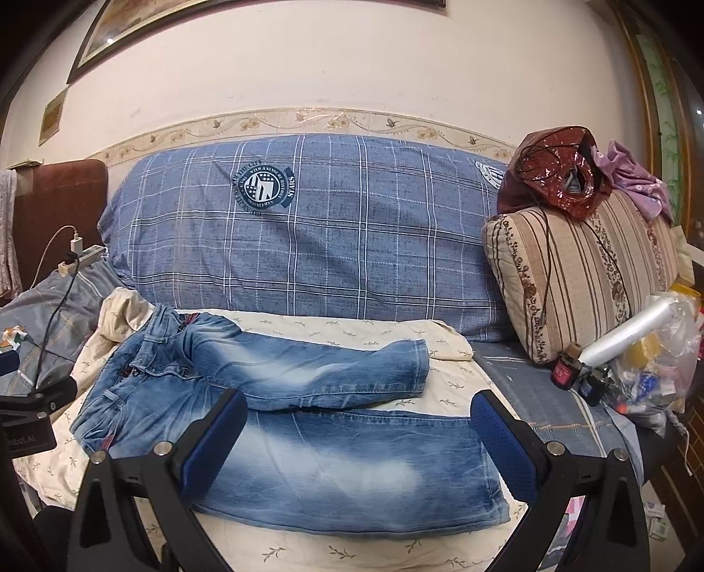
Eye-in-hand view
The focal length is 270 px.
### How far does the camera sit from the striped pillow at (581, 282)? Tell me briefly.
Roughly 41.4 cm from the viewpoint.

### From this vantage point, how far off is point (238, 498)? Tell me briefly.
Estimated at 21.1 cm.

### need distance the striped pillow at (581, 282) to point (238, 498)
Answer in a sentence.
That's roughly 67.4 cm.

